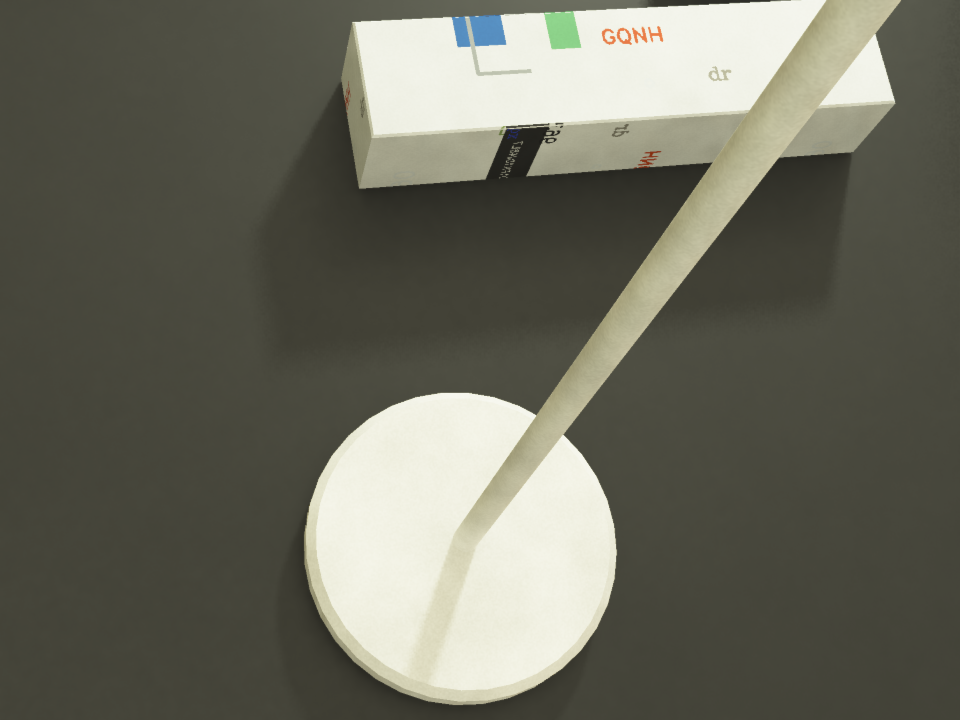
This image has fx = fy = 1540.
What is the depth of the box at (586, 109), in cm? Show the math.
Real span ≈ 5.7 cm
Edges: (582, 11), (590, 171)
Apparent span = sqrt((590 - 582)^2 + (171 - 11)^2) = 160 px
Distance from the camera = focal length * real span / apparent span = 1540 * 5.7 / 160 = 54.9 cm
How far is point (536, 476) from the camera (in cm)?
50.5
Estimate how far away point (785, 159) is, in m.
0.582
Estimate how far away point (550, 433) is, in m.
0.376
